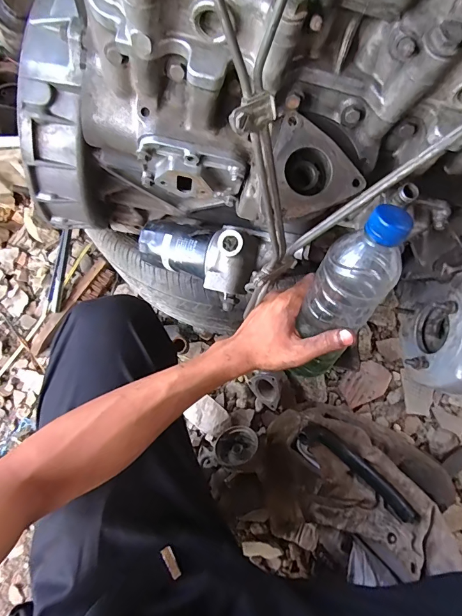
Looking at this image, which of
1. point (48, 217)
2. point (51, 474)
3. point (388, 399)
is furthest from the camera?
point (388, 399)

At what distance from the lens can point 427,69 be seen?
271 millimetres

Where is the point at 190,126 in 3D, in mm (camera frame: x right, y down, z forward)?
(-40, -180, 357)

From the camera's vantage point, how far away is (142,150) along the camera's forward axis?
0.359 metres

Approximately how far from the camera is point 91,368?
16.95 inches

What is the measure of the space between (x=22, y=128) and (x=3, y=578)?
71.2 centimetres

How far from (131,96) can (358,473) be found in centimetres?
62.9

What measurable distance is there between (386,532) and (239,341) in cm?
42.6

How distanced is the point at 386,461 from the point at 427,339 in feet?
0.748

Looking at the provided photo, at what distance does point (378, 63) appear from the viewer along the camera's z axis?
12.11 inches

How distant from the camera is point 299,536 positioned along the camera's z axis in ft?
2.124

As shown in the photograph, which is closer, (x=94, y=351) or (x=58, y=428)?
(x=58, y=428)

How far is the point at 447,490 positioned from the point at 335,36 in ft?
2.165

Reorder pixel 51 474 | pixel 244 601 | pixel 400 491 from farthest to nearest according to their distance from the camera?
pixel 400 491 > pixel 244 601 > pixel 51 474

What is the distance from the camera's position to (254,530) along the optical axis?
2.187ft

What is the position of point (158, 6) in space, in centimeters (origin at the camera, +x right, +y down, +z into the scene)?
(-5.4, -22.5, 26.7)

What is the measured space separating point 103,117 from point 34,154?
5.35 inches

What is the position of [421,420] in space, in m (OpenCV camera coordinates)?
(0.368, 0.217, 0.718)

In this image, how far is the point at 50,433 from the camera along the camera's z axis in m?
0.357

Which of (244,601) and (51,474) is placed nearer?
(51,474)

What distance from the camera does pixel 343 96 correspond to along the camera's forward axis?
33.7cm

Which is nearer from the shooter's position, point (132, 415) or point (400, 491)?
point (132, 415)

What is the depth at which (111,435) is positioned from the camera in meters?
0.357
